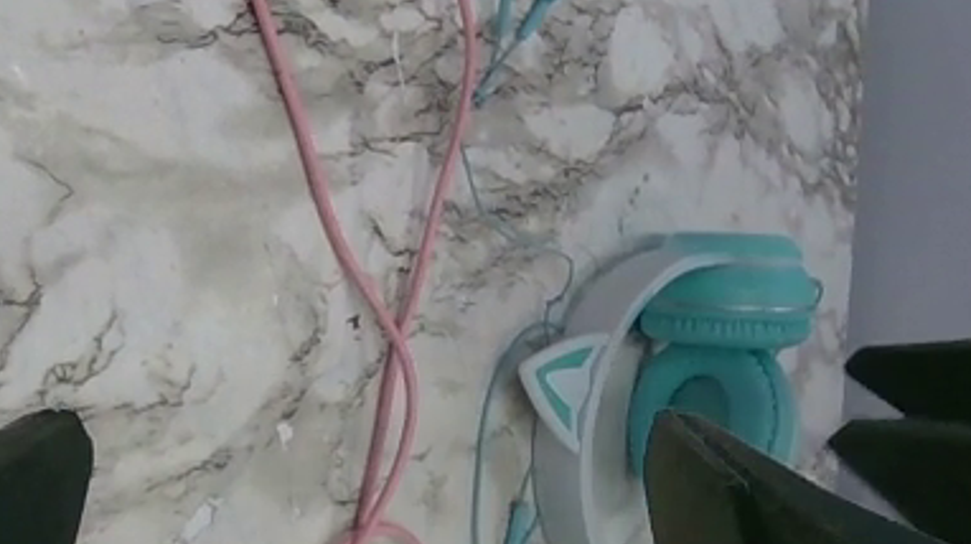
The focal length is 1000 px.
Operator: Are my fingertips within 150 mm of the ear cup near [730, 387]? (yes/no)
Robot: no
Operator: distance left right from fingers to the teal headphones near [718, 324] in millimeters?
Robot: 152 mm right
Operator: What is the forward (approach-axis) distance from the jaw tips to the teal headphones near [718, 324] in millimeters?
Robot: about 211 mm
